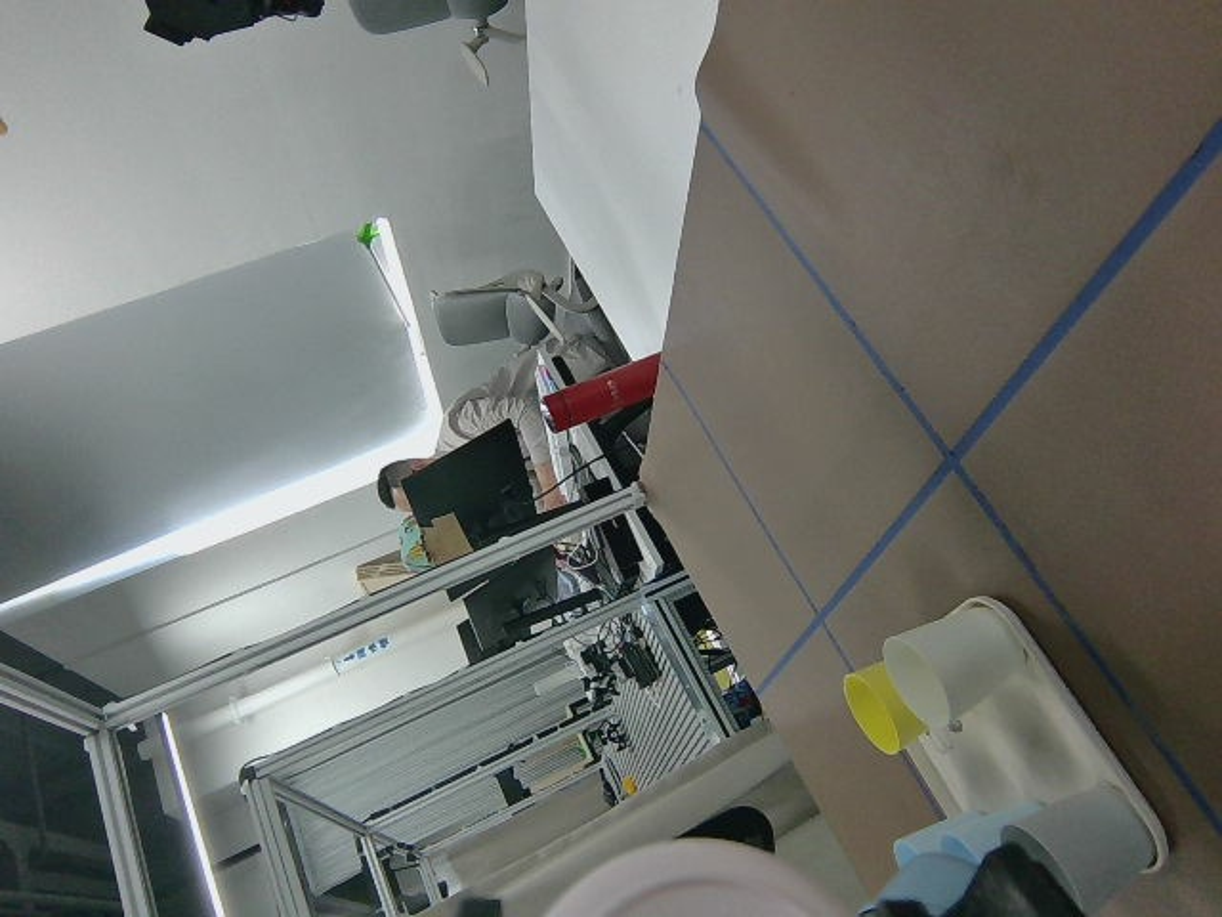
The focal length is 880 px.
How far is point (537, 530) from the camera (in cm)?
146.4
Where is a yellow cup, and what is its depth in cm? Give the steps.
Location: (881, 711)
Opposite edges: (856, 673), (905, 745)
Span in the image = √((905 − 856)² + (745 − 673)²) = 87 px
Actual span ≈ 7.2 cm
Depth = focal length × actual span / span in the image = 880 × 7.2 / 87 = 72.8 cm
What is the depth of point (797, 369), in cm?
85.0
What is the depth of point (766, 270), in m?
0.831
